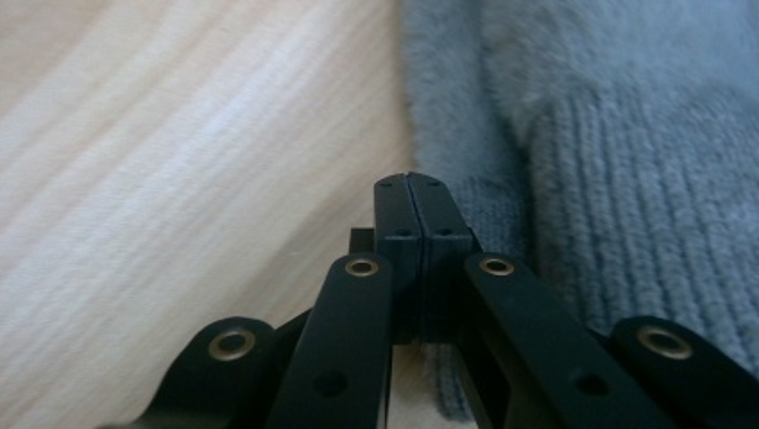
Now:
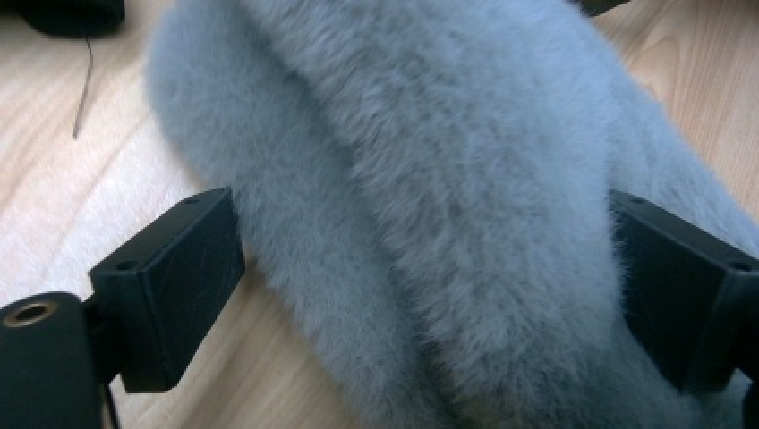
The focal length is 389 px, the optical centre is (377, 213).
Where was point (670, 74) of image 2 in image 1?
out of view
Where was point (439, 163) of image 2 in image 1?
out of view
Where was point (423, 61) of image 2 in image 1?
out of view
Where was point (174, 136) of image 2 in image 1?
out of view
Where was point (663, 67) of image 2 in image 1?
out of view
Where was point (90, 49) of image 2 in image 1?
out of view
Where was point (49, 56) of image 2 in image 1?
out of view
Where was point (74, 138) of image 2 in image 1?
out of view
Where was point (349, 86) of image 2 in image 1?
out of view
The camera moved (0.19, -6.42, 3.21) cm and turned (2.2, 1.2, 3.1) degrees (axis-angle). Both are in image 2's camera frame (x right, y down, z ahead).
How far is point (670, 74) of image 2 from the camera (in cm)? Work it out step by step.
In image 1: out of view, so can't triangulate
Depth: about 17.5 cm
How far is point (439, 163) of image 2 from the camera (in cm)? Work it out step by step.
In image 1: out of view, so can't triangulate
Depth: about 8.1 cm
